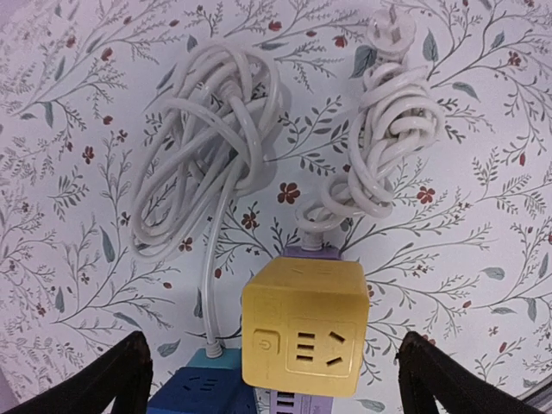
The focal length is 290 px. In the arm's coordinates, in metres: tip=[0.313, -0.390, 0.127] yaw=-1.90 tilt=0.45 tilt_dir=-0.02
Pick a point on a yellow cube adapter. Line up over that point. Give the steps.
Yellow cube adapter: pixel (305, 305)
Spot straight below the gripper: (285, 317)
Error right in the picture ≈ 0.009 m
Error up in the picture ≈ 0.006 m
Picture right, in the arm's axes = (cos(yaw), sin(yaw)) = (cos(-1.90), sin(-1.90)) = (-0.323, -0.946)
Picture up, in the arm's axes = (-sin(yaw), cos(yaw)) = (0.946, -0.323)
Move = error right × picture right + error up × picture up = 0.009 × (-0.323, -0.946) + 0.006 × (0.946, -0.323) = (0.003, -0.010) m
New position = tip + move = (0.313, -0.390) + (0.003, -0.010) = (0.316, -0.400) m
Length of the move = √(0.003² + (-0.010)²) = 0.010 m
Lined up to begin with (within 0.02 m)? 0.010 < 0.02, so yes
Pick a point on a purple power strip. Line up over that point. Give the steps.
Purple power strip: pixel (285, 403)
Spot straight below the gripper: (285, 317)
Error right in the picture ≈ -0.006 m
Error up in the picture ≈ -0.107 m
Picture right, in the arm's axes = (cos(yaw), sin(yaw)) = (cos(-1.90), sin(-1.90)) = (-0.323, -0.946)
Picture up, in the arm's axes = (-sin(yaw), cos(yaw)) = (0.946, -0.323)
Move = error right × picture right + error up × picture up = -0.006 × (-0.323, -0.946) + (-0.107) × (0.946, -0.323) = (-0.099, 0.040) m
New position = tip + move = (0.313, -0.390) + (-0.099, 0.040) = (0.214, -0.350) m
Length of the move = √((-0.099)² + 0.040²) = 0.107 m
Lined up to begin with (within 0.02 m)? 0.107 ≥ 0.02, so no
